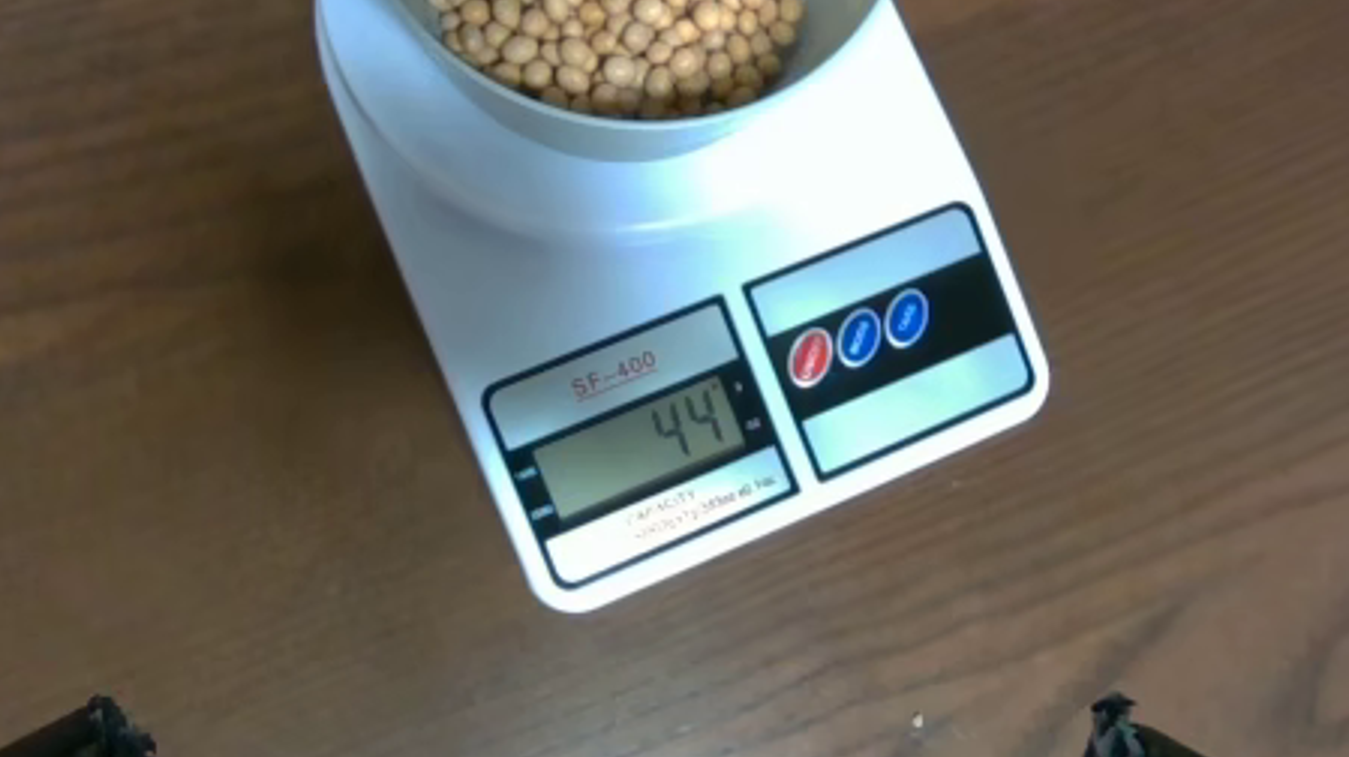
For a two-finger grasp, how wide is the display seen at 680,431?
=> 1.9 cm
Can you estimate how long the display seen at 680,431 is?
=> 5.1 cm
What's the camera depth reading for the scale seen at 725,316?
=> 25.4 cm
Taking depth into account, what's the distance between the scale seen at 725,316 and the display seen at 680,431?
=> 3.2 cm
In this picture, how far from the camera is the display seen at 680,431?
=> 25.1 cm
